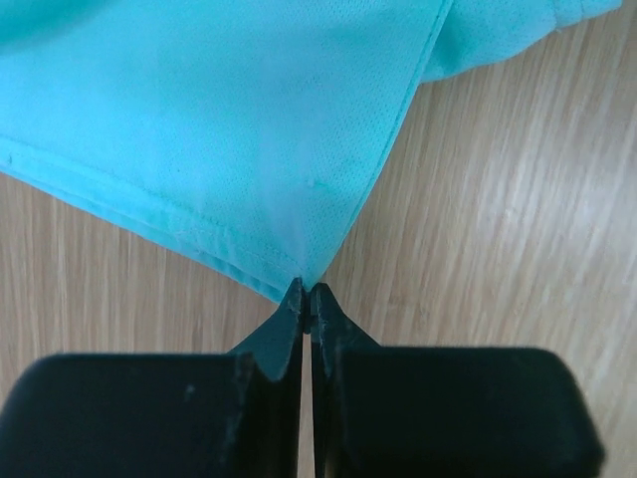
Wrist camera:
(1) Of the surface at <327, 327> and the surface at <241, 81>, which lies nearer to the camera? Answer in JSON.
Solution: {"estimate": "surface at <327, 327>"}
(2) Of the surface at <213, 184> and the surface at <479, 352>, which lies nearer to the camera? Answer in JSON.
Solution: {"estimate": "surface at <479, 352>"}
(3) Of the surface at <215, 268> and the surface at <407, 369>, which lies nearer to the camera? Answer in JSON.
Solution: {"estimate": "surface at <407, 369>"}
